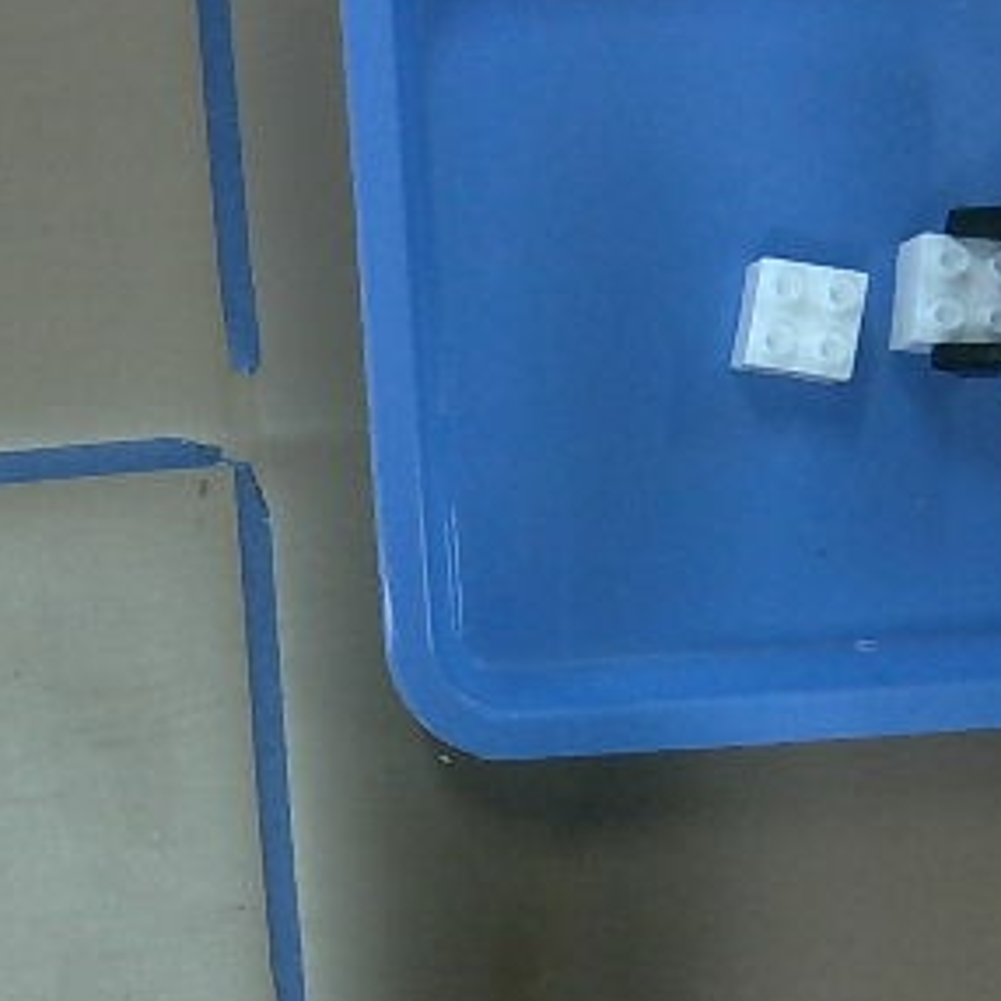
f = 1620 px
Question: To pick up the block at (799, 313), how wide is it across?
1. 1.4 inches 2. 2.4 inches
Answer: 1

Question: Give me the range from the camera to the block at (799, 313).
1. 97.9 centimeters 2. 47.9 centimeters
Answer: 2

